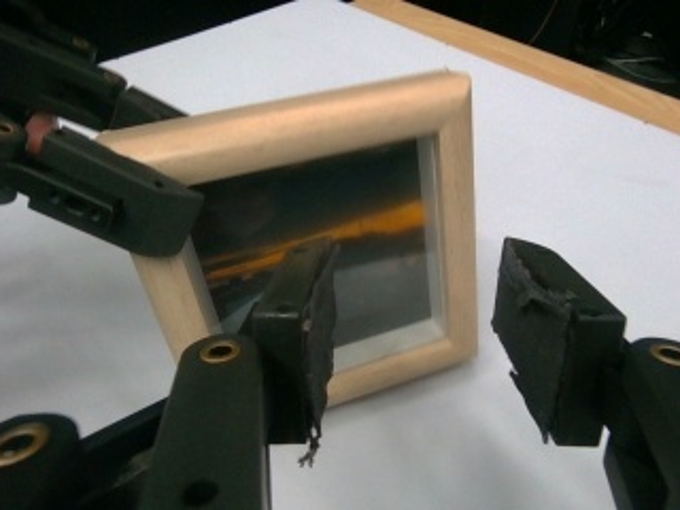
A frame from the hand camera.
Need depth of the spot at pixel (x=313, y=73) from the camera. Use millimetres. 420 millimetres
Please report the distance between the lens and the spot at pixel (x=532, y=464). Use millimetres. 181 millimetres
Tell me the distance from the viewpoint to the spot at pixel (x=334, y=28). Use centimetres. 49 centimetres
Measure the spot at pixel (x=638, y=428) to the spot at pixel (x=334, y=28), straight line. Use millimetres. 504 millimetres
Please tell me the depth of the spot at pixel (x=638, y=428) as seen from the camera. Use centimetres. 6 centimetres
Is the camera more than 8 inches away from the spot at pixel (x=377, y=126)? nope
